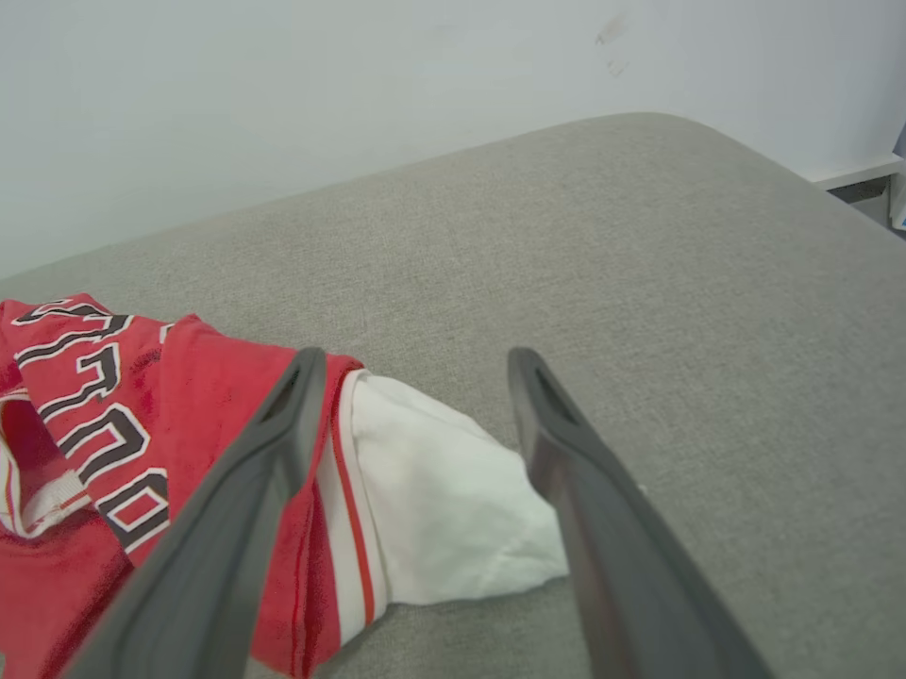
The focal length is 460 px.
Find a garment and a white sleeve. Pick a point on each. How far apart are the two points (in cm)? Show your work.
Garment: pixel (37, 463), depth ≈ 20.5 cm
White sleeve: pixel (464, 520), depth ≈ 14.8 cm
Difference across the image ≈ 18.9 cm
Depth difference = 20.5 - 14.8 = 5.7 cm
Straight-line distance = sqrt(difference across the image^2 + depth difference^2) = sqrt(18.9^2 + 5.7^2) = 19.7 cm
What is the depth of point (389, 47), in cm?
54.6
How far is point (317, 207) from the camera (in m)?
0.41
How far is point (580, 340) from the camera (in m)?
0.24
